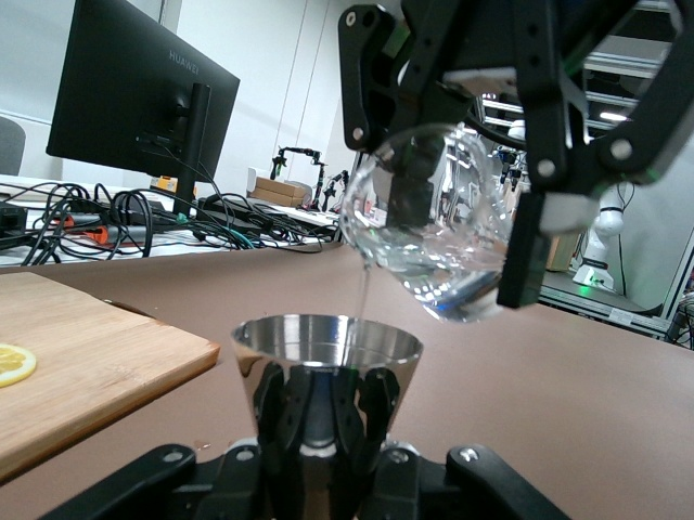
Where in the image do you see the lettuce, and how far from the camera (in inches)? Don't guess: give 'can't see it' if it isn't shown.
can't see it

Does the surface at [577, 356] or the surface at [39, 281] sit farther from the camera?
surface at [577, 356]

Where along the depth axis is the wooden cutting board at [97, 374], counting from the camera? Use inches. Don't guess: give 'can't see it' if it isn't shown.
11.3

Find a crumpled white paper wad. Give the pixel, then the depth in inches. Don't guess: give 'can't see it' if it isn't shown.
can't see it

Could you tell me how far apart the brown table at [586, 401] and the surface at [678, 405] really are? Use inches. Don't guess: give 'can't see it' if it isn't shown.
7.7

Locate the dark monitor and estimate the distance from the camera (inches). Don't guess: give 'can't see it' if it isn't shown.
[130, 103], 34.3 inches

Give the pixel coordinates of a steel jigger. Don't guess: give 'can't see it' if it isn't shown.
[324, 374]

